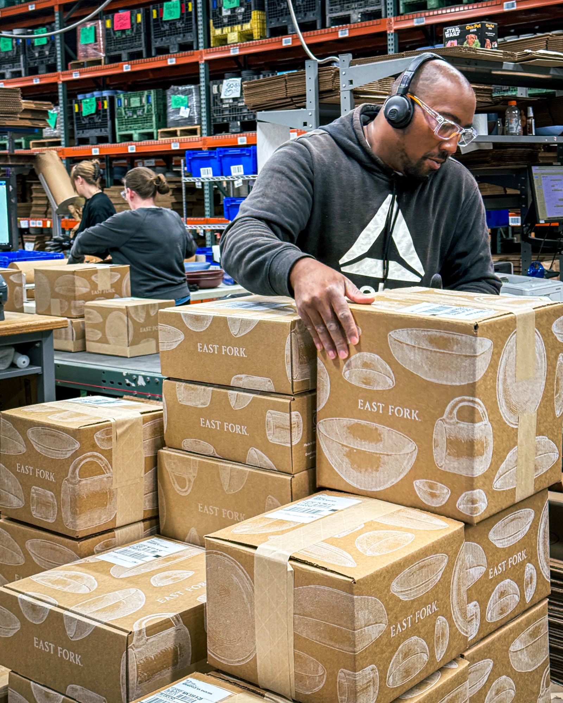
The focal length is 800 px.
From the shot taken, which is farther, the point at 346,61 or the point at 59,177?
the point at 59,177

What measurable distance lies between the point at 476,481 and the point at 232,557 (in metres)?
0.37

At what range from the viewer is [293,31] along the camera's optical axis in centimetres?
688

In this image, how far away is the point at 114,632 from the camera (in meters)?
1.24

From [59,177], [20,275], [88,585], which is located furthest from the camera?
[59,177]

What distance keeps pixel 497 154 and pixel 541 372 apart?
2982 mm

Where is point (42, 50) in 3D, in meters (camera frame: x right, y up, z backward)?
(-2.71, 3.42, -9.09)

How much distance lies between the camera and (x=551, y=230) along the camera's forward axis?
459 centimetres

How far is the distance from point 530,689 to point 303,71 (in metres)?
2.88

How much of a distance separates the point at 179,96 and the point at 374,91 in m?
4.55

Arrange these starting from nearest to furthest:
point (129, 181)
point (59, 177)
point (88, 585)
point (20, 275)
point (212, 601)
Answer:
point (212, 601) < point (88, 585) < point (20, 275) < point (129, 181) < point (59, 177)

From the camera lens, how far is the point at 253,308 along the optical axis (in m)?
1.50

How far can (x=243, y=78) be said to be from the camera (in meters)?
7.25

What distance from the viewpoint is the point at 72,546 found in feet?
5.20

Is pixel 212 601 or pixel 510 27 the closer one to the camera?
pixel 212 601

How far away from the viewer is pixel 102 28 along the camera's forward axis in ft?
27.1

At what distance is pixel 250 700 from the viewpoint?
3.63 feet

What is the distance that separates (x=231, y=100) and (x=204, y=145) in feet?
1.59

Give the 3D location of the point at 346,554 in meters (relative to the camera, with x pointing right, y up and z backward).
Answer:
(0.09, -0.27, -1.06)

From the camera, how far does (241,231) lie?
156 cm

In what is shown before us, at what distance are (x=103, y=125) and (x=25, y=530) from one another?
291 inches

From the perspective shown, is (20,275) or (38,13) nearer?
(20,275)

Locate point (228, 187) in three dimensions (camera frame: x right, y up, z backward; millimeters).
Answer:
(-477, 1477, -7223)
